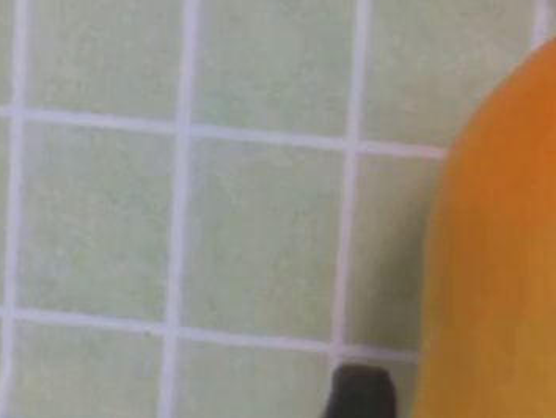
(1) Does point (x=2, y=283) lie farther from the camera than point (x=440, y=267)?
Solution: yes
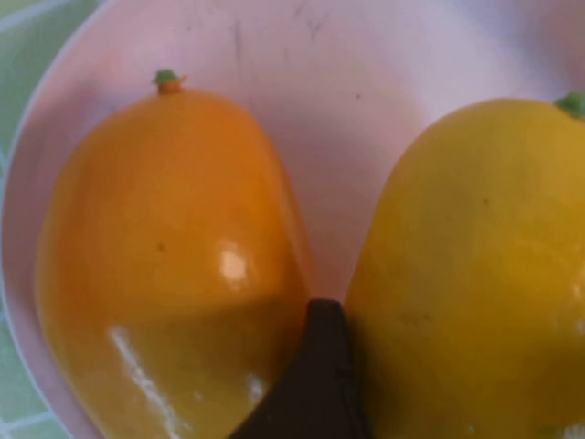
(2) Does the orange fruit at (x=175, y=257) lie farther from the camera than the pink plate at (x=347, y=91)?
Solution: no
